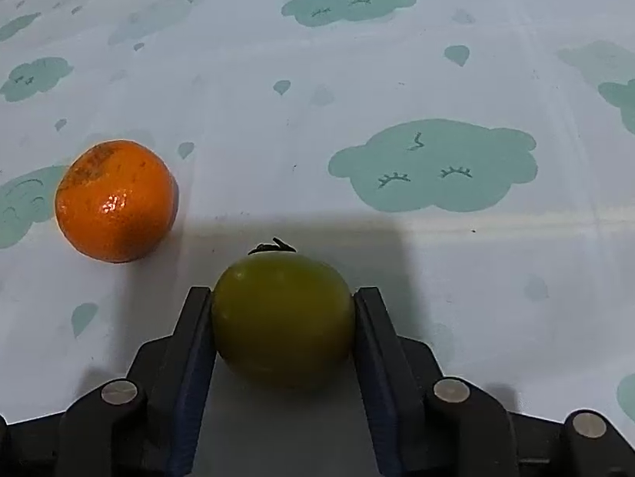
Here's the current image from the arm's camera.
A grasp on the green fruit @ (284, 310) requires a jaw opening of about 3.3 cm.
